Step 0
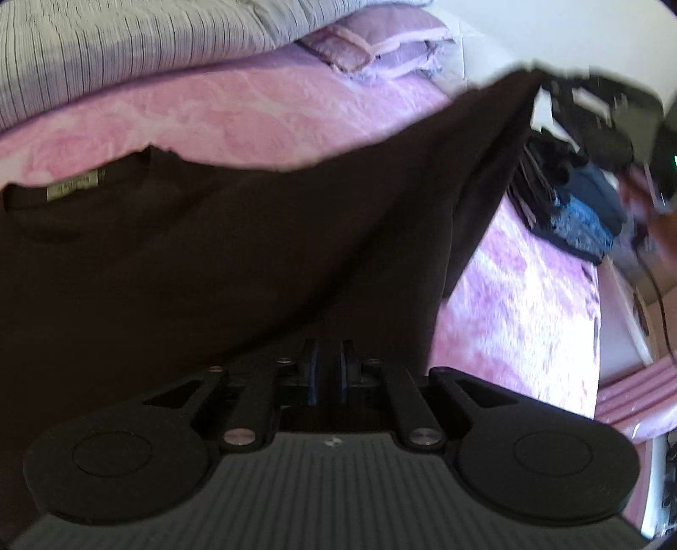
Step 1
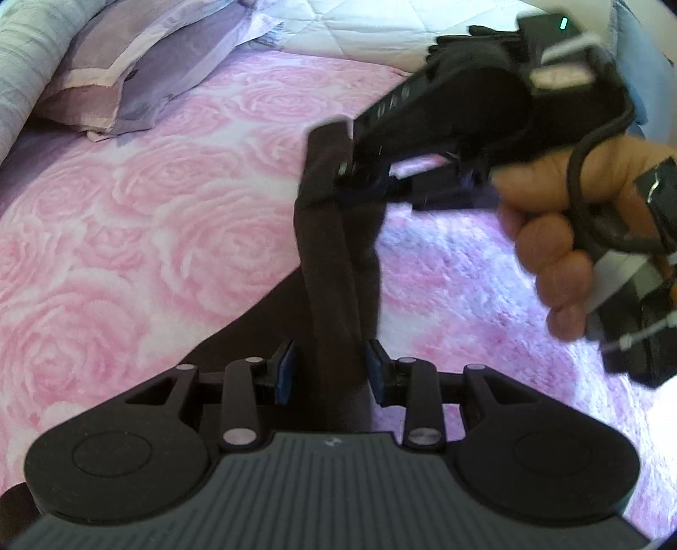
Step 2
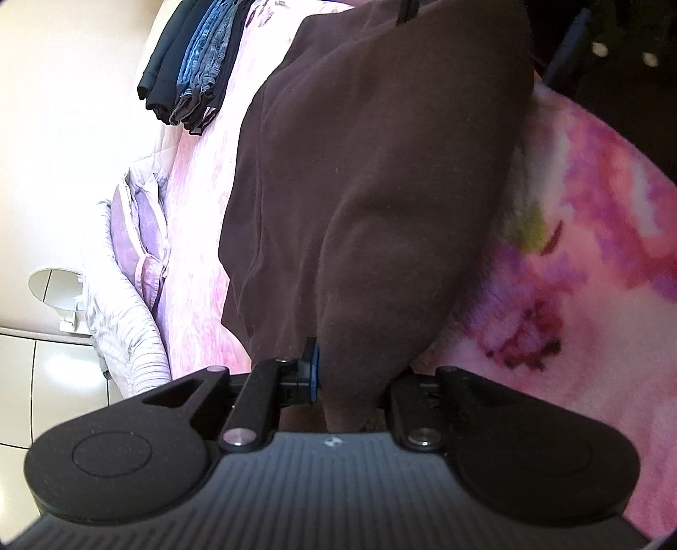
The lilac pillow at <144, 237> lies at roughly 83 centimetres from the camera.
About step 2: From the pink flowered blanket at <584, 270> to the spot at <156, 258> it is 94 centimetres.
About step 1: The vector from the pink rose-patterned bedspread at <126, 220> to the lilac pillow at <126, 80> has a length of 19 centimetres.
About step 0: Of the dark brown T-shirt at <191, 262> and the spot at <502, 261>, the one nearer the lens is the dark brown T-shirt at <191, 262>.
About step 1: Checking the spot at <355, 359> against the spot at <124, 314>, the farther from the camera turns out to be the spot at <124, 314>.
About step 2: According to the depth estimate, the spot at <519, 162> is 11 centimetres from the camera.
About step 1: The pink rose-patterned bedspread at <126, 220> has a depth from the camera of 22 centimetres.
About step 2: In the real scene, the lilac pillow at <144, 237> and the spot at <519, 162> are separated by 98 centimetres, point to point.
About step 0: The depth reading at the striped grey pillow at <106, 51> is 22 centimetres.
